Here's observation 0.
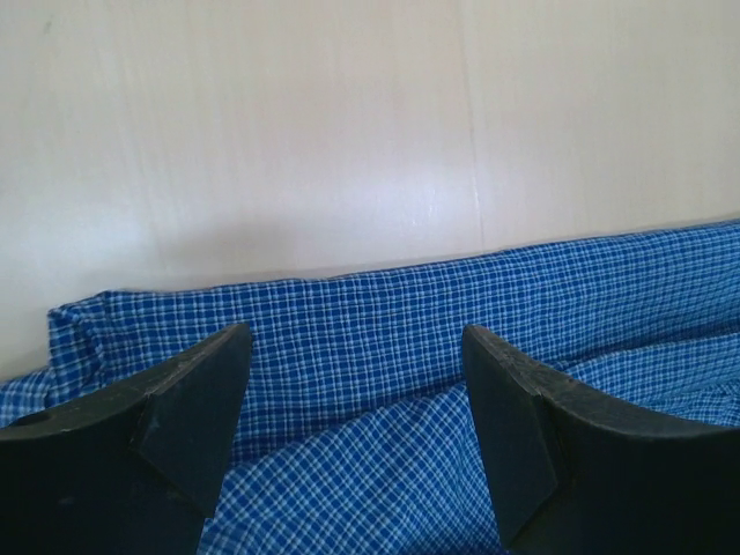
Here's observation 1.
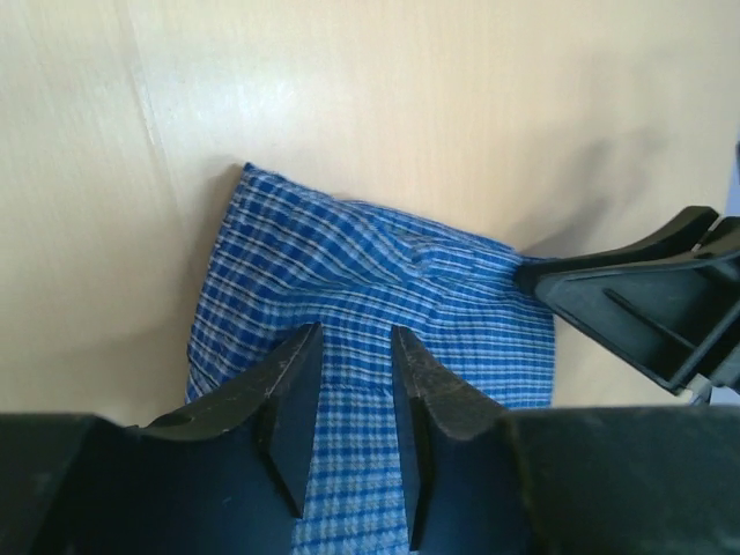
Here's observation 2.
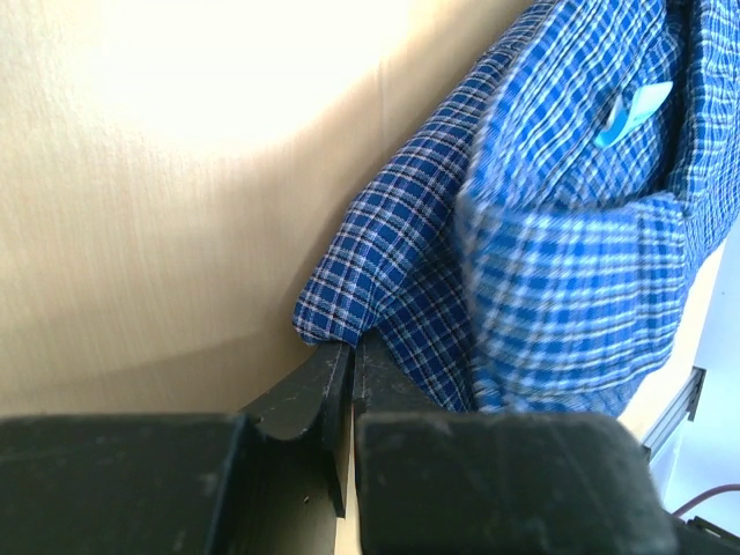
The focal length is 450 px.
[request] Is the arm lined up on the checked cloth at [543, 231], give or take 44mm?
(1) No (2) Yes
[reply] (1)
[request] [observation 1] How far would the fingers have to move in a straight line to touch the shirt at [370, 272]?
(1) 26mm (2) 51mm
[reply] (1)
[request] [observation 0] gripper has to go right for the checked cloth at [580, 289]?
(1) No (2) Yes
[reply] (2)
